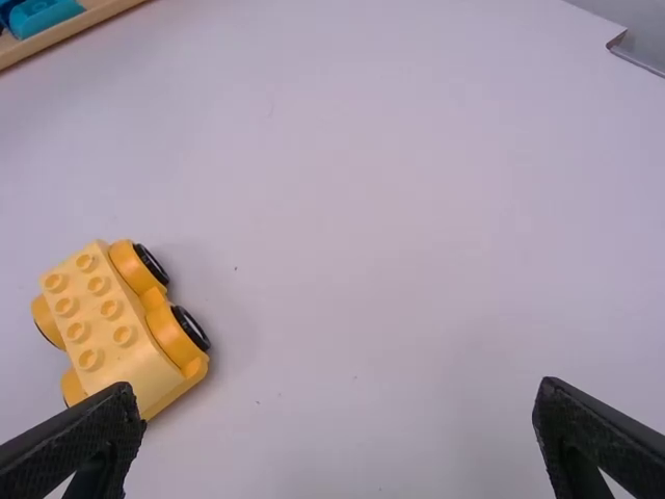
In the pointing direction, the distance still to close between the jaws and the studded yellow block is 8.1 centimeters.
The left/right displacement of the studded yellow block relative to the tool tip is 10.5 centimeters left.
